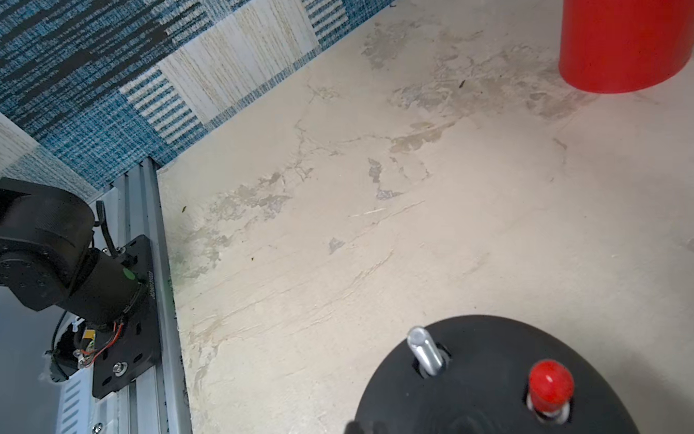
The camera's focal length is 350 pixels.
[INFO] pixel <10, 116> depth: 55.4 centimeters
[INFO] larger camera distance pixel <678, 367> or pixel <299, 217>: pixel <299, 217>
[INFO] farther target (pixel <660, 79>, pixel <270, 91>): pixel <270, 91>
[INFO] lens-to-pixel <65, 396> distance: 36.5 centimeters
[INFO] pixel <660, 79> distance from pixel <65, 396>: 63.9 centimeters
[INFO] distance camera to pixel <2, 172>: 58.0 centimeters
